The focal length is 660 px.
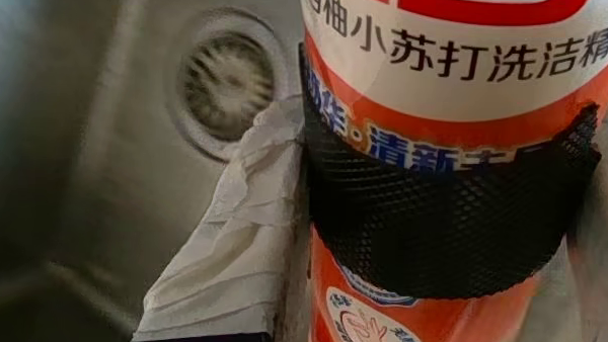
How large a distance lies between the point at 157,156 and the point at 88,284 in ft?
0.46

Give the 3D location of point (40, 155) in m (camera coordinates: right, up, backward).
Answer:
(-0.206, 0.013, -0.541)

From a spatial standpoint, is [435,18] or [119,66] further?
[119,66]

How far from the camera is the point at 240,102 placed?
0.51 m

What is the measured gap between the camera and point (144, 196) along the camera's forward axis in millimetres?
561

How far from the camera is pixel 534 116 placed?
0.288 feet

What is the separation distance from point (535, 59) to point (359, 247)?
0.05 meters

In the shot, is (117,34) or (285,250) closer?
(285,250)

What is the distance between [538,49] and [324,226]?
0.05 meters

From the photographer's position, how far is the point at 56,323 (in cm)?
55.9

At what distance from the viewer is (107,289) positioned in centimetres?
59.1

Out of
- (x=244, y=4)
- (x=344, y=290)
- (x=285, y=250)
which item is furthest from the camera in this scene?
(x=244, y=4)

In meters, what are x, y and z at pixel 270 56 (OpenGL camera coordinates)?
(-0.024, 0.086, -0.490)

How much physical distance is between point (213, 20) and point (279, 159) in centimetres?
41.1

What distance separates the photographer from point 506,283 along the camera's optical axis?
114 millimetres

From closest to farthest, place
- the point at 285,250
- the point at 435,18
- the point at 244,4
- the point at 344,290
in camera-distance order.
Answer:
the point at 435,18 < the point at 285,250 < the point at 344,290 < the point at 244,4

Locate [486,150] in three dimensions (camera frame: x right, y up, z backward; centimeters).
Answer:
(2.6, 0.3, -9.1)

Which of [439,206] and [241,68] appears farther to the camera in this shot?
[241,68]

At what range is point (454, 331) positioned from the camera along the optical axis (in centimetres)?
12.2

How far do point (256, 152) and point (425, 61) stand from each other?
0.04 m

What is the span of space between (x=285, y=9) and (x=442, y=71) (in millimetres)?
412

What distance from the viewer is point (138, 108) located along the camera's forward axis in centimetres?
54.8

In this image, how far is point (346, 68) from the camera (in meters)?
0.09
